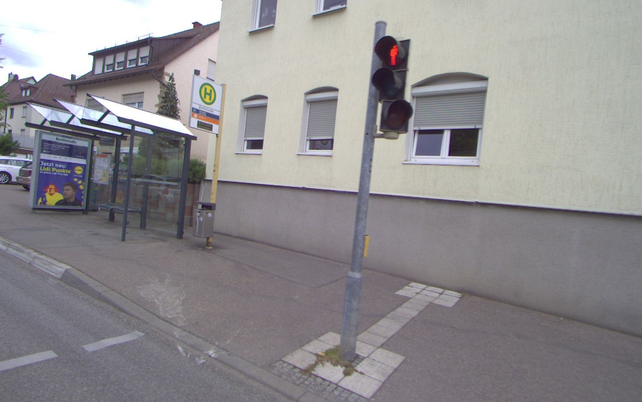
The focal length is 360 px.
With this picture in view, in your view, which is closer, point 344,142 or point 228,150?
point 344,142

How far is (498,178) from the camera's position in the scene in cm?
589

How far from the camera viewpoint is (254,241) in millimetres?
8874

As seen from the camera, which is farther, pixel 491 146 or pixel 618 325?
pixel 491 146

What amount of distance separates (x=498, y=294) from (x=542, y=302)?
60 cm

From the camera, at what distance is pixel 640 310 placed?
15.8 ft

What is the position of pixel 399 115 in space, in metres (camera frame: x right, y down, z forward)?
(0.73, -0.76, 3.33)

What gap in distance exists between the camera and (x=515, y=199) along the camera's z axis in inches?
226

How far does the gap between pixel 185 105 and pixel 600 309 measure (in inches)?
811

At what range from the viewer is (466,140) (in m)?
11.2

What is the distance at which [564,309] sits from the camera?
5.25 meters

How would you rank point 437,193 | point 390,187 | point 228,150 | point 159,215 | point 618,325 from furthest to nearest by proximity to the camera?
point 159,215
point 228,150
point 390,187
point 437,193
point 618,325

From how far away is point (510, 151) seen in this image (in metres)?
5.81

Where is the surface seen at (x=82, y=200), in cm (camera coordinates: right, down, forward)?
(-706, -1, 1040)

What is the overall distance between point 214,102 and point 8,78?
254ft

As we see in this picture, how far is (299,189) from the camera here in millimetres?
8113

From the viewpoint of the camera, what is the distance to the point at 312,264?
23.6 feet

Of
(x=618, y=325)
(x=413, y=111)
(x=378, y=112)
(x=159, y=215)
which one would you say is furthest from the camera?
(x=159, y=215)

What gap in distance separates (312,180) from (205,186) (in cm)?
373

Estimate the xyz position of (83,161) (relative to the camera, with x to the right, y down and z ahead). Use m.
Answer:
(-6.99, -1.10, 10.35)

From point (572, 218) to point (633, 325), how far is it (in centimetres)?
151

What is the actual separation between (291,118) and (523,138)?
16.1 feet
